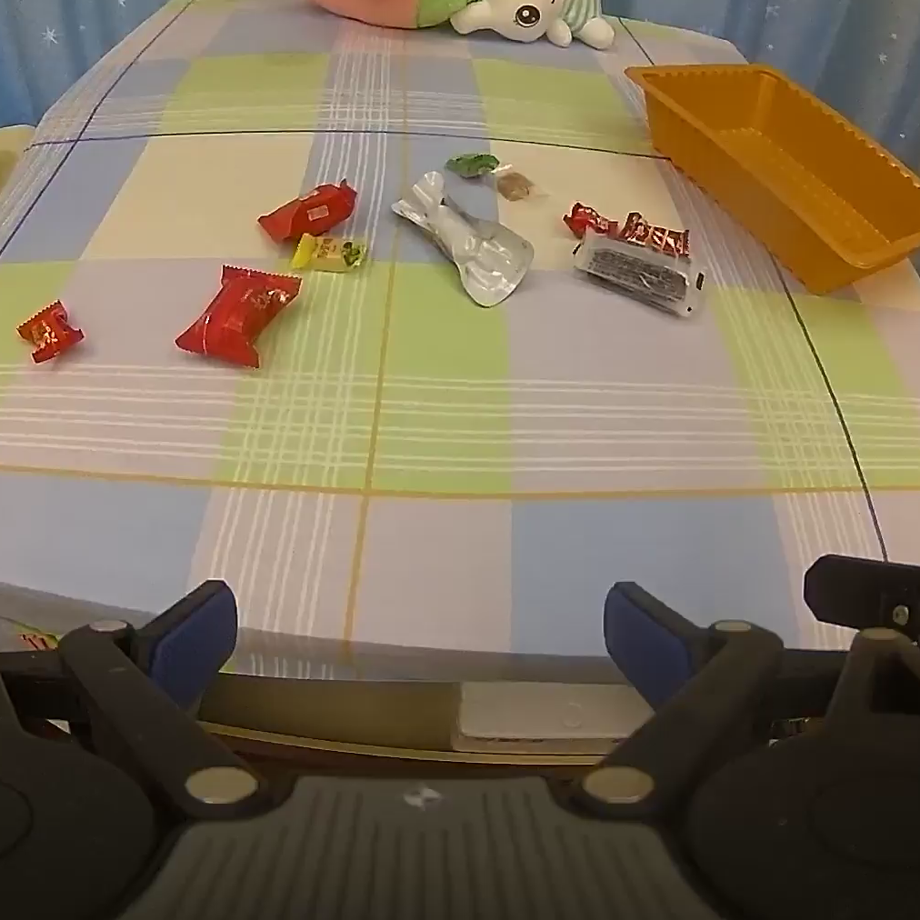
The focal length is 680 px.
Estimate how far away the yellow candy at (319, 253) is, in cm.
44.1
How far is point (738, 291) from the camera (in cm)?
44.2
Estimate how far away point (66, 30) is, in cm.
85.2
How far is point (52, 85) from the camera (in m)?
0.925
